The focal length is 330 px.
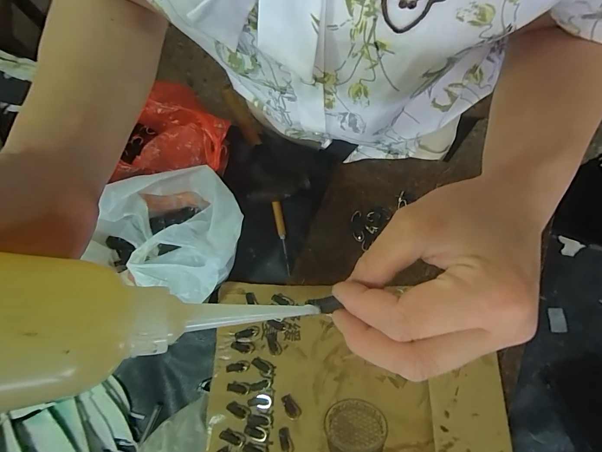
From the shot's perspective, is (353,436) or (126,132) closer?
(126,132)

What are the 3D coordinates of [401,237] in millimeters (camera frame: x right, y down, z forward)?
(50, 5, 163)

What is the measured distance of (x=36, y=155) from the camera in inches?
6.86

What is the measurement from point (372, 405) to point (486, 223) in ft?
1.078

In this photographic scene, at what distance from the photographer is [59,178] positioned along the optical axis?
180 millimetres

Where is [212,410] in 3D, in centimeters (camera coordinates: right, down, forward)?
(-10.7, 22.1, 39.7)

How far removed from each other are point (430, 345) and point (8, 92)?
3.185 feet

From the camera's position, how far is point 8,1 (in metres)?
1.246

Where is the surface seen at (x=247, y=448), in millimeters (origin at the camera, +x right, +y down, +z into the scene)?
(-61, 256, 380)

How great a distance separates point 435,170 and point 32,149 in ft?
1.499

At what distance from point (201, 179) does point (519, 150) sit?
1.266ft

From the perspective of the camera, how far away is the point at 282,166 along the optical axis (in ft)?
1.655

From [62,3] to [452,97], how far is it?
0.346 meters

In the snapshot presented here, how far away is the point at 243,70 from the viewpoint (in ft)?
0.828

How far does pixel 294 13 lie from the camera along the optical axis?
176 mm

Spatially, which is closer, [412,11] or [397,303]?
[397,303]

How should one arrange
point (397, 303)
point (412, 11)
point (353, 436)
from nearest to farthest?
point (397, 303), point (412, 11), point (353, 436)

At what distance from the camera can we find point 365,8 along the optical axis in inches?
6.81

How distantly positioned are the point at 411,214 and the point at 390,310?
5.1 centimetres

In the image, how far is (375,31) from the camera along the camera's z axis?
184mm

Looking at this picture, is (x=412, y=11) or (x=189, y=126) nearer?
(x=412, y=11)

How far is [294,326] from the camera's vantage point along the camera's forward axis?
426 millimetres

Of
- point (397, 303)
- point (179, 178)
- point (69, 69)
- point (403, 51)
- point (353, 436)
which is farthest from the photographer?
point (179, 178)
